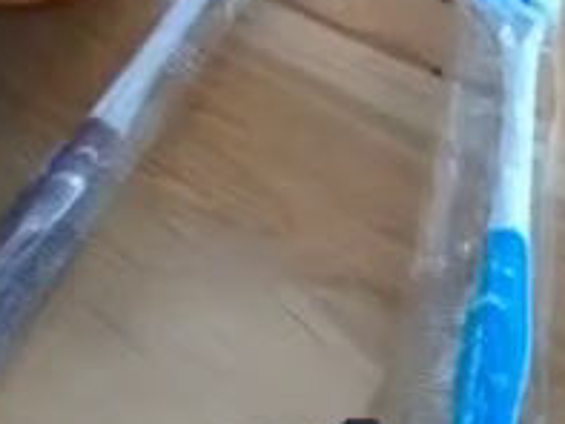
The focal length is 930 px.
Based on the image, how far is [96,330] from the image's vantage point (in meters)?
0.167

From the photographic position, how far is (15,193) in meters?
0.180

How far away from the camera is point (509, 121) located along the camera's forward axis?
155mm

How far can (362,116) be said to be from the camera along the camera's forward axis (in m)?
0.164

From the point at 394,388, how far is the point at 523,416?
0.070 feet

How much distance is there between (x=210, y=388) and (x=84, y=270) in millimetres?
32

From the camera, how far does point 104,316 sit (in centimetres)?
16.7

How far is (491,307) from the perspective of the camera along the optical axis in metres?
0.144

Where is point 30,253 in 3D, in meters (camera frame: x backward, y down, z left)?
(-0.172, 0.008, 0.044)

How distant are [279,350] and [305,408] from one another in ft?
0.035

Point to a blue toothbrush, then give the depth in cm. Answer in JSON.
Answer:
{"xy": [488, 319], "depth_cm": 14.4}

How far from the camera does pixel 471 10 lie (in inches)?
6.42

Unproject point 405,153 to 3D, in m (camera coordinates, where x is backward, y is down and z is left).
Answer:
(-0.160, -0.010, -0.022)

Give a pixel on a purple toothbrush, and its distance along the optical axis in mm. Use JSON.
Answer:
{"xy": [67, 244], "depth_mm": 172}

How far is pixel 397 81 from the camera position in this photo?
0.164 meters

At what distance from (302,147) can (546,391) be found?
59mm
